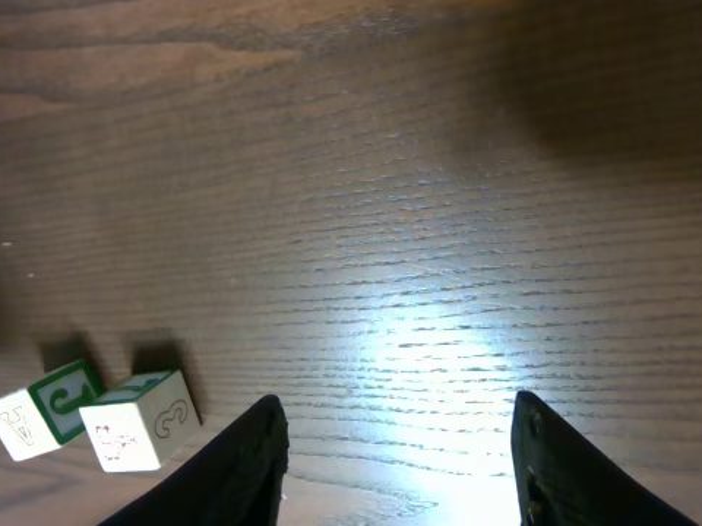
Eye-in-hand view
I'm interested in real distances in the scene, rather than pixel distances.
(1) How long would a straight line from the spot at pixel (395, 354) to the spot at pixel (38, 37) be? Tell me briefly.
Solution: I'd say 188 millimetres.
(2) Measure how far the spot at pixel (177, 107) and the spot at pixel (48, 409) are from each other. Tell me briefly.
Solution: About 139 millimetres apart.
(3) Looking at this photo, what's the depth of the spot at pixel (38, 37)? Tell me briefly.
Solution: Maybe 196 millimetres.
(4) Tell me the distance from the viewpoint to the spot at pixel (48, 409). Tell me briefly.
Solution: Looks like 211 millimetres.
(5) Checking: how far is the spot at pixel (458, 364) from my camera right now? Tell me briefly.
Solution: I'd estimate 176 millimetres.
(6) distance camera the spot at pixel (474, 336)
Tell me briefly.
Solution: I'd say 171 millimetres.
